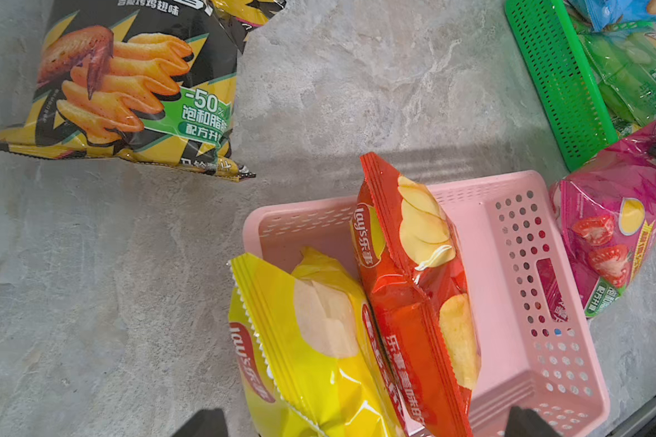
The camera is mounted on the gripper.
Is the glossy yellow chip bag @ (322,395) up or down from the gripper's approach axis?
In the gripper frame, pointing straight at the glossy yellow chip bag @ (322,395) requires the gripper to move down.
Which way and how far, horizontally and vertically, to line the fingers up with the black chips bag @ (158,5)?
Shift it 14.5 centimeters to the left and 8.9 centimeters up.
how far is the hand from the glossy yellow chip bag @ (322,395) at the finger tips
The fingertips are 7.1 centimeters from the glossy yellow chip bag @ (322,395).
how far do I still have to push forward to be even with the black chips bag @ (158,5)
22.9 centimeters from the fingertips.
